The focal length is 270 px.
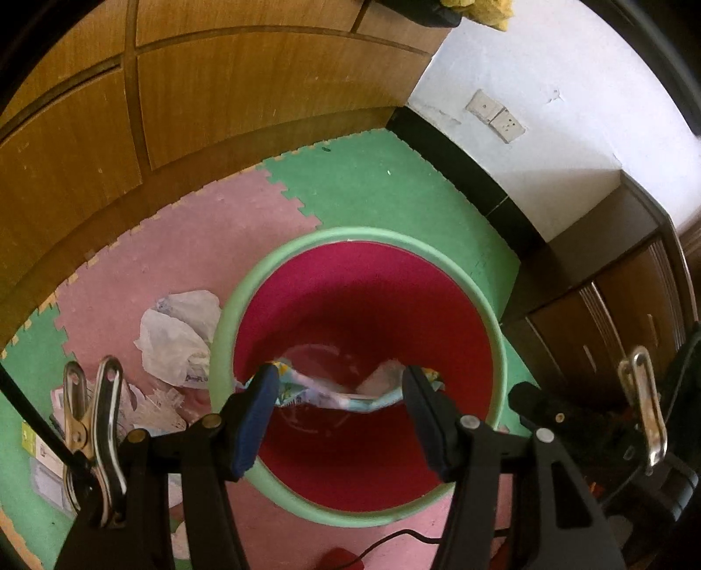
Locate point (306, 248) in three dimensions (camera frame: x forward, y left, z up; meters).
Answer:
(0.196, 0.025, 0.038)

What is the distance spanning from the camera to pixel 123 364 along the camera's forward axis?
0.305 meters

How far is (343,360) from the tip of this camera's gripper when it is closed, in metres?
0.285

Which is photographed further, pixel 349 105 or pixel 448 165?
pixel 448 165

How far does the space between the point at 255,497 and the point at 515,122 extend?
102.0 centimetres

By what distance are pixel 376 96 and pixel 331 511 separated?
80.4 centimetres

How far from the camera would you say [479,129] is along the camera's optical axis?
602 mm

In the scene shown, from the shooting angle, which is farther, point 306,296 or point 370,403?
point 306,296

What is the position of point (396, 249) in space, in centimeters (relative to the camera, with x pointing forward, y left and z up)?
(23.4, -5.0, 4.4)

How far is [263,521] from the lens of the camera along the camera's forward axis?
0.930 ft

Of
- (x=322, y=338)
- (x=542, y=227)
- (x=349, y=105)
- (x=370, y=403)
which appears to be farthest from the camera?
(x=542, y=227)

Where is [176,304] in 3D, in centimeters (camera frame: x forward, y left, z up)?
(34.4, 24.1, -0.7)

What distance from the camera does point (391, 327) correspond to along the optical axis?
327 millimetres

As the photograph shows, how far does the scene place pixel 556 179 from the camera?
52.1 cm

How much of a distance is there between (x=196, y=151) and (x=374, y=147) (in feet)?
1.755

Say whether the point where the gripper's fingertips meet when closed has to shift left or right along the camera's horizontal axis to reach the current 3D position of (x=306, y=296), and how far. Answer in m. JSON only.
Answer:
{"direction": "left", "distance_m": 0.034}

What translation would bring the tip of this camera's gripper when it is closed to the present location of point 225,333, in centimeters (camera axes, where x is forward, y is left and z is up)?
(1.6, 6.7, 1.5)

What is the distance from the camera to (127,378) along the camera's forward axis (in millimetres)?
301

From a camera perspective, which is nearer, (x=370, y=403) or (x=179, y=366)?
(x=370, y=403)

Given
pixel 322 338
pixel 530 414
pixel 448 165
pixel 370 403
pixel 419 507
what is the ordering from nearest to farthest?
pixel 530 414 → pixel 419 507 → pixel 370 403 → pixel 322 338 → pixel 448 165

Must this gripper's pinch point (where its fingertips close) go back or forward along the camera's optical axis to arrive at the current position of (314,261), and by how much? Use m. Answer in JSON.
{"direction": "forward", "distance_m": 0.092}

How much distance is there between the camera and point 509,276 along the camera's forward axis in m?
0.688

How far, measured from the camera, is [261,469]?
12.3cm

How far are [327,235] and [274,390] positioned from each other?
5.20 inches

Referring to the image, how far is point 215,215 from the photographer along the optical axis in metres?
0.458

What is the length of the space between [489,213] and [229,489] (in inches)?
38.14

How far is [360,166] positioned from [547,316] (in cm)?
59.2
